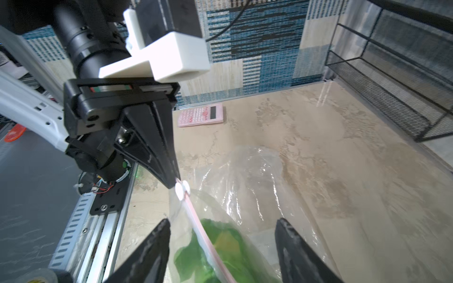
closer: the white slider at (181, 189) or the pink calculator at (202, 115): The white slider.
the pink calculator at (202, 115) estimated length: 15.7 centimeters.
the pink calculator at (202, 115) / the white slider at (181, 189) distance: 40.3 centimeters.
